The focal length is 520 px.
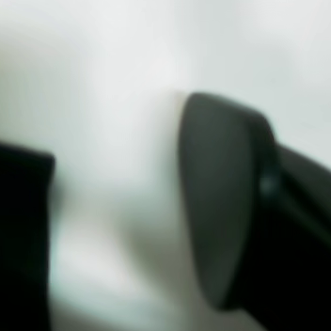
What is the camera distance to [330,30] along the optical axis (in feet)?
0.48

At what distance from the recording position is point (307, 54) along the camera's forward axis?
0.15m

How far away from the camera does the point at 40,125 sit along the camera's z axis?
151 millimetres

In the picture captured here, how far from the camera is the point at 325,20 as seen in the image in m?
0.15

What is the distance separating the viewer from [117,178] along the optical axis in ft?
0.49

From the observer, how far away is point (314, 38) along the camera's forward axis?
146mm

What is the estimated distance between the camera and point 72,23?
0.490 ft

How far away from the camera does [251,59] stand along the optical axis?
0.15 m

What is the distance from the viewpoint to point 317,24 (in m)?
0.15
